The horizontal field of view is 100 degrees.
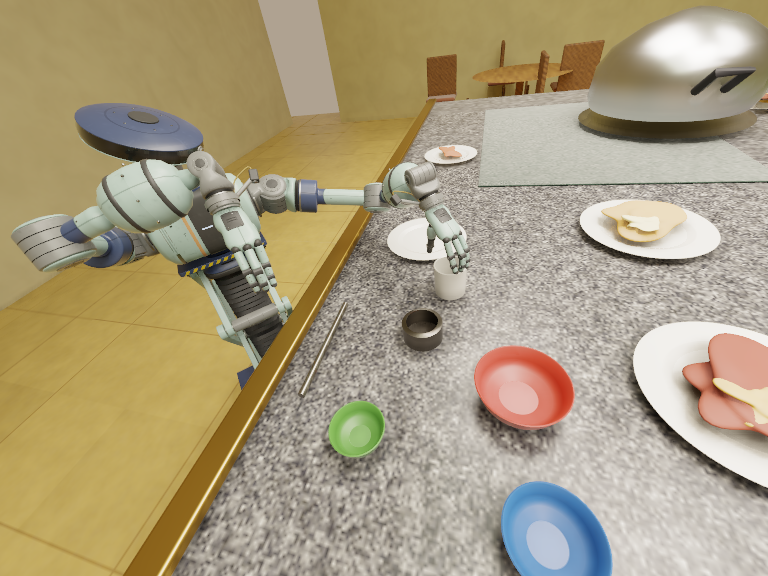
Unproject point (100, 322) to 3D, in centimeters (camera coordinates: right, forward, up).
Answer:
(-223.7, 255.2, -27.2)

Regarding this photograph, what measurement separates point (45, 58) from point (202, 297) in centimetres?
283.4

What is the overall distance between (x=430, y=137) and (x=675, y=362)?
1.804 meters

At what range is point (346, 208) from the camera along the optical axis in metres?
3.523

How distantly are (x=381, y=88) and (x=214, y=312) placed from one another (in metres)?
5.323

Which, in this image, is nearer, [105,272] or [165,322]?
[165,322]

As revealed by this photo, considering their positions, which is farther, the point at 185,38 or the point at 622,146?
the point at 185,38

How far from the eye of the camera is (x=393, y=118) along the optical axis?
6.213m

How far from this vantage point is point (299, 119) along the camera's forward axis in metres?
7.227

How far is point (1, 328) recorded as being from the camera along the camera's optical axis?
2.662 meters

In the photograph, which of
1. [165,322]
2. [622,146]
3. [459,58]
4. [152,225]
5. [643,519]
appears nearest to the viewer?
[643,519]

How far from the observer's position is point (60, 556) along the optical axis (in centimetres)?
136.5

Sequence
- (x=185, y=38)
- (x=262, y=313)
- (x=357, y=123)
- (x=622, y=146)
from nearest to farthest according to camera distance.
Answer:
(x=262, y=313)
(x=622, y=146)
(x=185, y=38)
(x=357, y=123)

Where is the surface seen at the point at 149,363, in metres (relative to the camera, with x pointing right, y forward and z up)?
(-1.556, 2.146, -0.501)

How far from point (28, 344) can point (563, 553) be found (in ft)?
11.715

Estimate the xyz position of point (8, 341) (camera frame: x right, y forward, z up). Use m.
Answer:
(-2.925, 2.520, -0.417)

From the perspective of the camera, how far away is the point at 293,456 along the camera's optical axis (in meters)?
0.637

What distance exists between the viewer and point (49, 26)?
3.046 m

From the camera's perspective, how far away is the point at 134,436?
1750 mm

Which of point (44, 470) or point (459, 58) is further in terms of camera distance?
point (459, 58)

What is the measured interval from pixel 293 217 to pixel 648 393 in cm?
340.7

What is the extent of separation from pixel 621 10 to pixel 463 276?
617.3 cm

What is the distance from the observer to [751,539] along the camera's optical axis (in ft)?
1.519
